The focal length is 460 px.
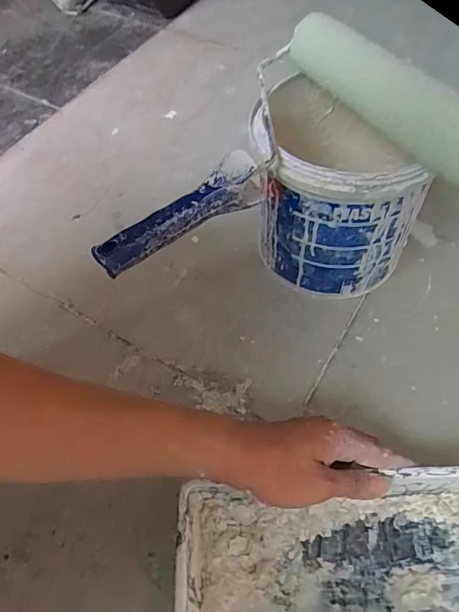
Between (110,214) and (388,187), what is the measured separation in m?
0.402

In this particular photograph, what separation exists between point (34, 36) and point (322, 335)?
93.8cm

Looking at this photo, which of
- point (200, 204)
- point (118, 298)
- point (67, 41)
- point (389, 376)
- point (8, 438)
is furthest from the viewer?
point (67, 41)

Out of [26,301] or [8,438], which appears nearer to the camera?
[8,438]

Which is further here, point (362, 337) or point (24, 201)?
point (24, 201)

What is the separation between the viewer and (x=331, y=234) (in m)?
0.466

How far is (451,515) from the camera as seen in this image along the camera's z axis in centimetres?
41.5

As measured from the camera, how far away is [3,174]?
2.355 ft

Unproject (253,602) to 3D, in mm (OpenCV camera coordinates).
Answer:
(20, 244, 379)

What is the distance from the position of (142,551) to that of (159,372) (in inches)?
6.97

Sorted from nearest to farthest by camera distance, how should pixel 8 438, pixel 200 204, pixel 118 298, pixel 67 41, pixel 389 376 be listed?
pixel 8 438, pixel 200 204, pixel 389 376, pixel 118 298, pixel 67 41

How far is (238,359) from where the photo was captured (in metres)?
0.513

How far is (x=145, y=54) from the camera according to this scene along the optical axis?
913 mm

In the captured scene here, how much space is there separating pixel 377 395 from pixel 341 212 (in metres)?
0.198

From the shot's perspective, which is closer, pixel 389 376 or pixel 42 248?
pixel 389 376

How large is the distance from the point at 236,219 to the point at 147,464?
376 mm

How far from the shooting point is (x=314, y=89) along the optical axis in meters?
0.517

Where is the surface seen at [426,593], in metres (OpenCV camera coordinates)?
(0.162, 0.237, 0.379)

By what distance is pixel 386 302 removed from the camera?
0.550 m

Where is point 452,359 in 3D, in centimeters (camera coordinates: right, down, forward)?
(24.9, 6.0, 51.2)

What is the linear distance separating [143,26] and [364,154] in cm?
69.5

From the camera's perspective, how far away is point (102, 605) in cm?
39.7

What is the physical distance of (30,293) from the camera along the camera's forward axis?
1.944 ft
